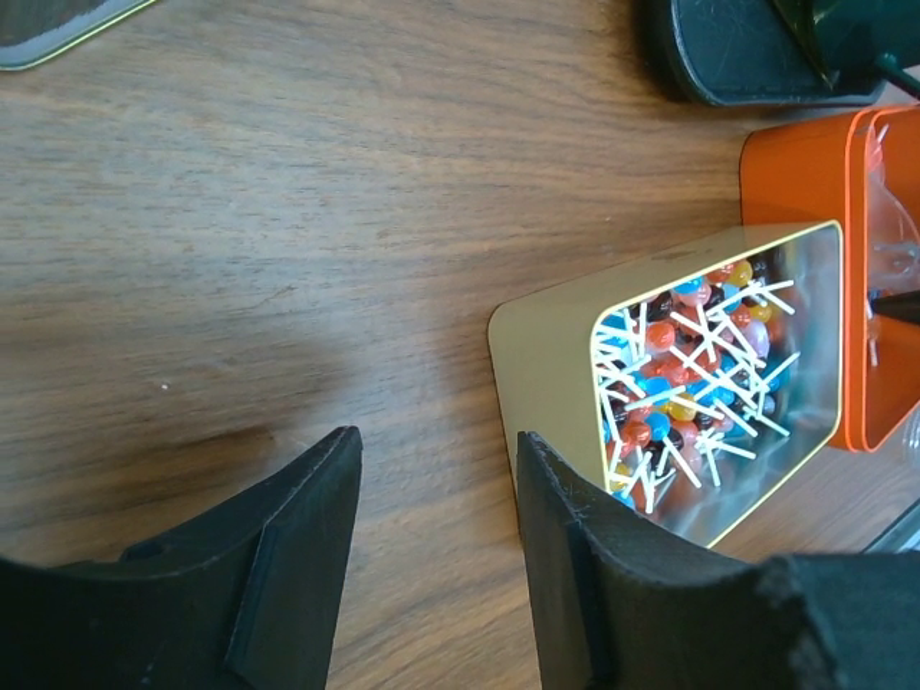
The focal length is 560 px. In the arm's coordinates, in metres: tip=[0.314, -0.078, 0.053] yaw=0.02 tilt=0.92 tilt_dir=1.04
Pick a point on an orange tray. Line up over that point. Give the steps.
Orange tray: at (802, 168)
Going straight down, the gripper lands at: (366, 413)
Gap right in the picture ≈ 0.227 m
Gap up in the picture ≈ 0.103 m
Picture right, in the arm's axes = (cos(yaw), sin(yaw)) = (cos(0.02), sin(0.02)) = (1.000, 0.020)
Picture up, in the arm's axes = (-sin(yaw), cos(yaw)) = (-0.020, 1.000)
Move = gap right * picture right + gap up * picture up = 0.227 * (1.000, 0.020) + 0.103 * (-0.020, 1.000) = (0.225, 0.108) m
New position = tip + move = (0.314, -0.078) + (0.225, 0.108) = (0.539, 0.030) m
Length of the move = sqrt(0.225^2 + 0.108^2) = 0.250 m
Lined up already (within 0.02 m)? 0.250 >= 0.02, so no
